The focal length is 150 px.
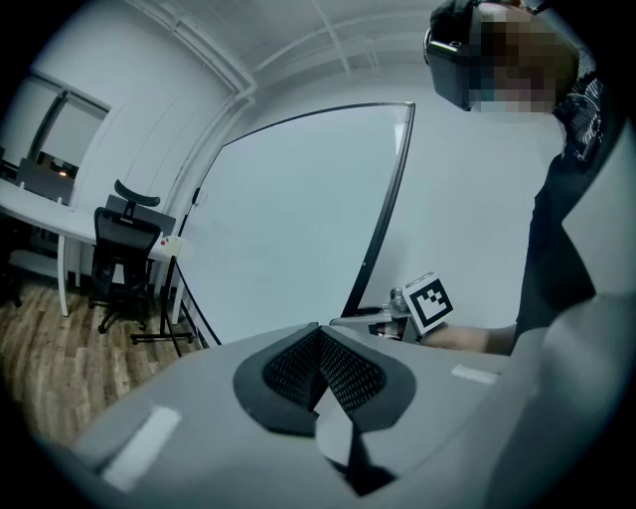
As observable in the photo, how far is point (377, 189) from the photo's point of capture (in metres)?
0.31

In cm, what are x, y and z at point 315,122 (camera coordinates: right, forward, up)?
(-1.7, 45.3, 48.1)

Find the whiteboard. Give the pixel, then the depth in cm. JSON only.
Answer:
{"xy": [298, 219], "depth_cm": 38.6}

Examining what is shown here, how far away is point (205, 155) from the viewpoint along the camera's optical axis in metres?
1.41

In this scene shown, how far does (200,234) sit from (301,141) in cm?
66.2

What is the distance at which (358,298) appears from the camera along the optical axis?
28.2 cm

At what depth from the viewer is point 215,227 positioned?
0.59m

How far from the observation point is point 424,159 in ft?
2.04

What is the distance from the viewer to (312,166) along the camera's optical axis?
0.41m

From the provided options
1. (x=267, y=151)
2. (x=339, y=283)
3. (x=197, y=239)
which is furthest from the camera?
(x=197, y=239)

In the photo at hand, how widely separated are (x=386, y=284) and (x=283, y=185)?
55.6cm

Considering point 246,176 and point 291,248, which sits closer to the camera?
point 291,248

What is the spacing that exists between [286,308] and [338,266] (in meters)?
0.16

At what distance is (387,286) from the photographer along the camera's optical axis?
0.60 m

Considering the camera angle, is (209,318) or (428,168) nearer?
(209,318)

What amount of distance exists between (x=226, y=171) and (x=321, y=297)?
2.735 ft

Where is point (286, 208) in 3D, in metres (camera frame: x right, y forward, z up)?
(-0.096, 0.414, 0.126)

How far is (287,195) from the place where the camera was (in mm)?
424
